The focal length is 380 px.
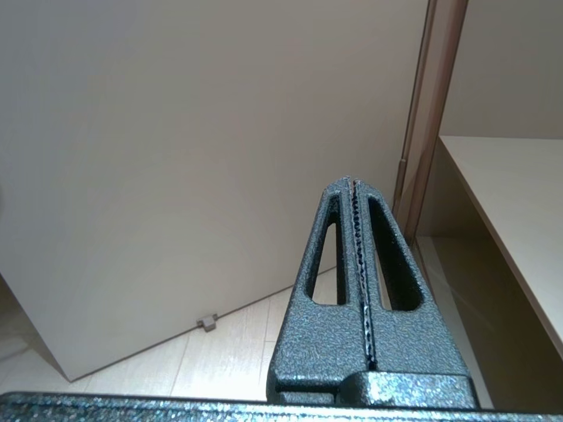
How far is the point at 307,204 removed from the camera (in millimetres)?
955

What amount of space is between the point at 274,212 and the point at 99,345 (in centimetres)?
51.2

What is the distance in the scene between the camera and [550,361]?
0.79 metres

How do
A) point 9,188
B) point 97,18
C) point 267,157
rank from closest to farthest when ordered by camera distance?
point 97,18 < point 9,188 < point 267,157

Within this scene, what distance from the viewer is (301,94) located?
0.78m

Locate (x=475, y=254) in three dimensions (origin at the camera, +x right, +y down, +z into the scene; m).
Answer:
(0.558, 0.126, 1.033)

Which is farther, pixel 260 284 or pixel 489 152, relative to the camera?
pixel 260 284

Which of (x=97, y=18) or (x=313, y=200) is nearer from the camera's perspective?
(x=97, y=18)

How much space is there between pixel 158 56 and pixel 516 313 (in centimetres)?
97.3

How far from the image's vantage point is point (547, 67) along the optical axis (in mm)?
772

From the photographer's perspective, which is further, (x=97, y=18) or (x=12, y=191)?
(x=12, y=191)

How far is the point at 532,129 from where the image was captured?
2.818ft

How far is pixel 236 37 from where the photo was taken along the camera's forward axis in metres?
0.68

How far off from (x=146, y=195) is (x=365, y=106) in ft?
1.69

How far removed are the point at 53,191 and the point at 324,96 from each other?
545mm

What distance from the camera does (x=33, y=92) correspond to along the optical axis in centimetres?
60.4

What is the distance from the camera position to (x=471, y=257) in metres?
1.03

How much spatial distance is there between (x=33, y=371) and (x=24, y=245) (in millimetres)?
397

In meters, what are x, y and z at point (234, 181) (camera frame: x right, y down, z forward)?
(-0.099, -0.064, 0.832)

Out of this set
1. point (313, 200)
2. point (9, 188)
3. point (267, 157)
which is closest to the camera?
point (9, 188)

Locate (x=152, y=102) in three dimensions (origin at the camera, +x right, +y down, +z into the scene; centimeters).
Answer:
(-22.4, -19.0, 67.9)

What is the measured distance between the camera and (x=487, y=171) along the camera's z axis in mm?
774

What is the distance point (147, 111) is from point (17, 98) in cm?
18.2
